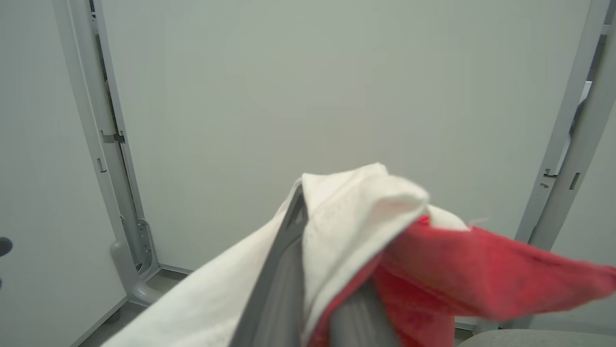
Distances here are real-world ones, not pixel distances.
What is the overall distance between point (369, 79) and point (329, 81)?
0.08 m

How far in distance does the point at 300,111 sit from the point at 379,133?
0.17 meters

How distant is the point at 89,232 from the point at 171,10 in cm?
52.9

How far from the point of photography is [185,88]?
0.57 metres

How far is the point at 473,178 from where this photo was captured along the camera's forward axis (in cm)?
51.4

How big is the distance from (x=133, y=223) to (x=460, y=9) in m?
0.94

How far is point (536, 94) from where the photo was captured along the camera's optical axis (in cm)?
44.0

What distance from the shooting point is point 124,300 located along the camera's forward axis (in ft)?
2.21

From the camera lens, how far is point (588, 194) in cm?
47.0

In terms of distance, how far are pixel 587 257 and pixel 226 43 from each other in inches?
34.55

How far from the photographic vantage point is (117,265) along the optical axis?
0.64 metres

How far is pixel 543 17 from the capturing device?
398 mm

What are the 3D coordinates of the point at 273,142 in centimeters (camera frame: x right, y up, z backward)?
(-7.8, 7.0, -58.0)

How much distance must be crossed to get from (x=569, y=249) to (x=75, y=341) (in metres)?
1.11

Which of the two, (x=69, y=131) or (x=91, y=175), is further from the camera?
(x=91, y=175)

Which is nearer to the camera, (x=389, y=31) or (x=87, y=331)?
(x=389, y=31)

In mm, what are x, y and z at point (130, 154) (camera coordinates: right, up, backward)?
(-490, 52, -682)

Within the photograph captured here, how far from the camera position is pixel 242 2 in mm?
480

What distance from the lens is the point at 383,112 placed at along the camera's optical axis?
1.662 ft

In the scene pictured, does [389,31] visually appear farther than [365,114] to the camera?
No

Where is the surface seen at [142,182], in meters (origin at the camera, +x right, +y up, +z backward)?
(-0.473, -0.025, -0.709)
